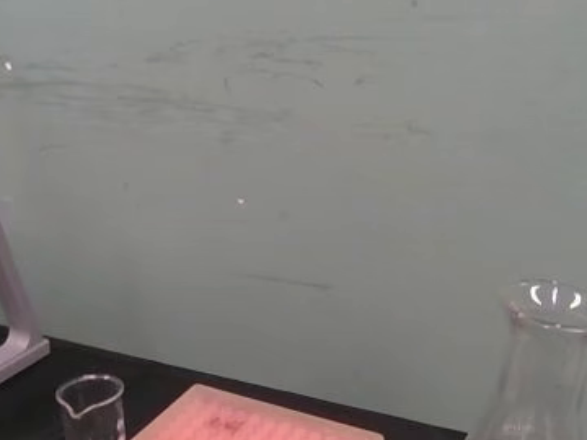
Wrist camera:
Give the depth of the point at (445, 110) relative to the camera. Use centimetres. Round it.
That's 62 cm.
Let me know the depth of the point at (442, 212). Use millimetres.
It's about 649 mm away.
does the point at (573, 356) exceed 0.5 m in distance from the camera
no
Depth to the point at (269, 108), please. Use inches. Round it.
Approximately 27 in.
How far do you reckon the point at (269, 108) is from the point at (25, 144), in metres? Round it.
0.34 m or so.
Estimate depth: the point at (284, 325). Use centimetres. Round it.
Roughly 75 cm from the viewpoint.
